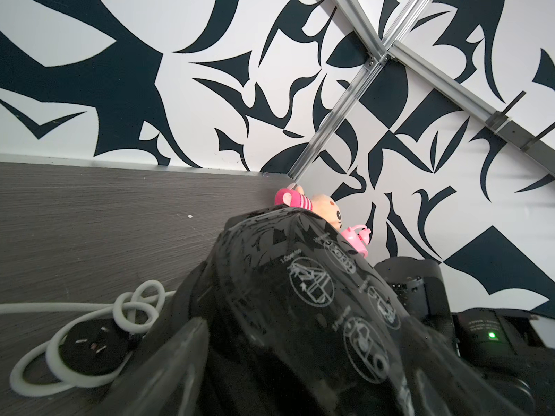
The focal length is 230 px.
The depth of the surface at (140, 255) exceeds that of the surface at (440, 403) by 25.7 cm.
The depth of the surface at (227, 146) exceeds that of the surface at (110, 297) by 29.2 cm.
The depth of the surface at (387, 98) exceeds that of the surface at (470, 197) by 10.3 cm.
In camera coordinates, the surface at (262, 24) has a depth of 40.6 cm.
